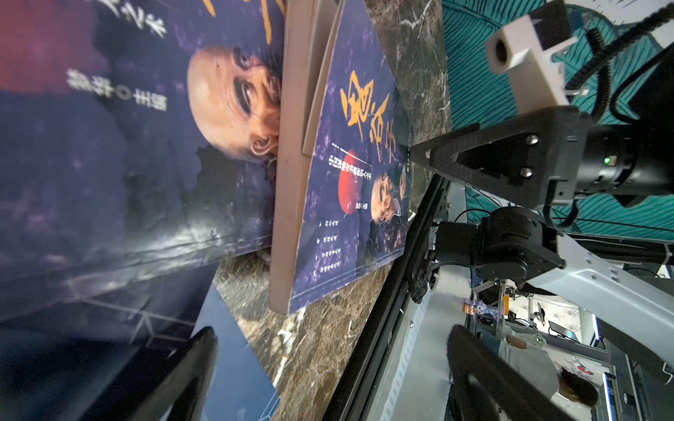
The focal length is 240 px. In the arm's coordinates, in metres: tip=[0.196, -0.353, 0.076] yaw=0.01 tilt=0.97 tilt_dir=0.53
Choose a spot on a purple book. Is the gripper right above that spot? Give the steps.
Purple book: pixel (356, 205)
Spot straight below the gripper: (279, 317)
Offset right in the image ≈ 0.066 m
Offset up in the image ≈ 0.047 m
Image right, in the arm's axes = (cos(yaw), sin(yaw)) = (cos(0.01), sin(0.01)) = (1.000, 0.010)
Image up, in the arm's axes = (-sin(yaw), cos(yaw)) = (-0.010, 1.000)
Move = offset right * image right + offset up * image up = 0.066 * (1.000, 0.010) + 0.047 * (-0.010, 1.000) = (0.066, 0.048) m
Target = tip + move = (0.196, -0.353) + (0.066, 0.048) = (0.262, -0.305) m
Distance to move = sqrt(0.066^2 + 0.048^2) = 0.082 m
Lined up (within 0.02 m)? 0.082 >= 0.02, so no
